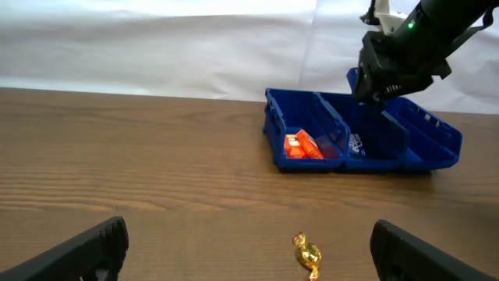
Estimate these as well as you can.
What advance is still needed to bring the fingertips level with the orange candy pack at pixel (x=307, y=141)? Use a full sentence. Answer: Looking down the gripper's axis, the fingertips are behind the orange candy pack at pixel (x=307, y=141) by 31.8 cm.
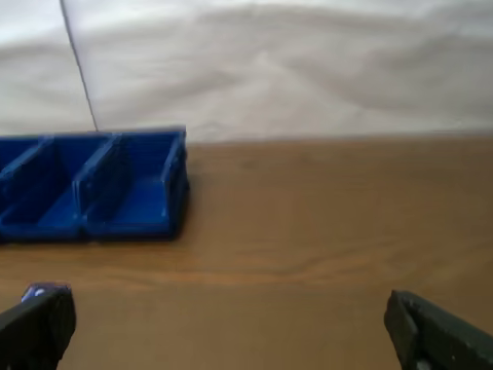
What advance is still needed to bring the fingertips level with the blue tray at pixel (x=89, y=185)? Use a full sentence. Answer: Looking down the gripper's axis, the fingertips are behind the blue tray at pixel (x=89, y=185) by 25.4 cm.
